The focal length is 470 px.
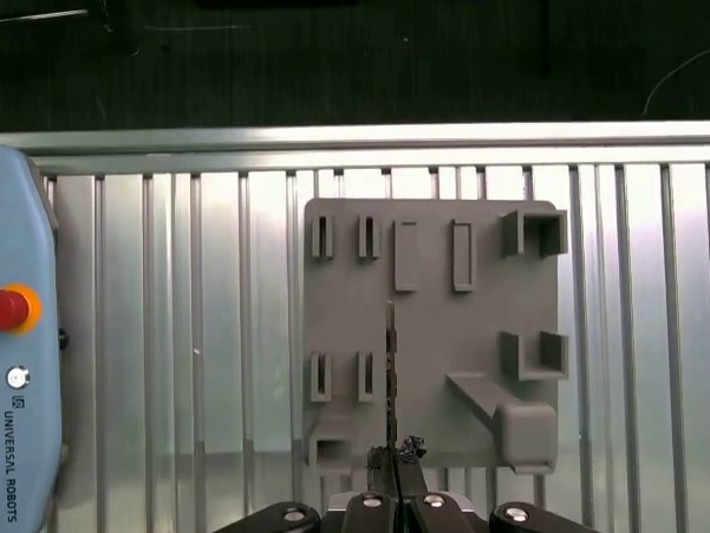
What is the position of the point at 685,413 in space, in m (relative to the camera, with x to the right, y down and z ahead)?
(0.277, 0.122, 0.381)

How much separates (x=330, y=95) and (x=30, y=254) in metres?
0.992

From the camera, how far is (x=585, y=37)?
124.6 cm

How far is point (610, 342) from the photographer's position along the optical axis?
384mm

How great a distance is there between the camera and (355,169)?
390 mm

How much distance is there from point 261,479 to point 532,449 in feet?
0.761

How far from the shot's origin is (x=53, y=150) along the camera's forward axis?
0.391 metres

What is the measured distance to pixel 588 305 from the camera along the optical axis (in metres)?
0.385

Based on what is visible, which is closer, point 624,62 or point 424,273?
point 424,273

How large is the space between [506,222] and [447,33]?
1.054m

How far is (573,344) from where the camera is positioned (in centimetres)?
38.4

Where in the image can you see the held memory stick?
[390, 372]

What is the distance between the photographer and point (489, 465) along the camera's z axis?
37.4 centimetres

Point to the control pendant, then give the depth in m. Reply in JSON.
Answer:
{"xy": [15, 336], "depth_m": 0.339}

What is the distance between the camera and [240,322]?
383mm

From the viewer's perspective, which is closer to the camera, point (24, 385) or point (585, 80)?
point (24, 385)

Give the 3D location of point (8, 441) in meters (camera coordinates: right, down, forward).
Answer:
(-0.250, 0.127, 0.338)

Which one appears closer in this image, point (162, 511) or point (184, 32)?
point (162, 511)

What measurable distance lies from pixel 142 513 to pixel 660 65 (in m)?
1.523
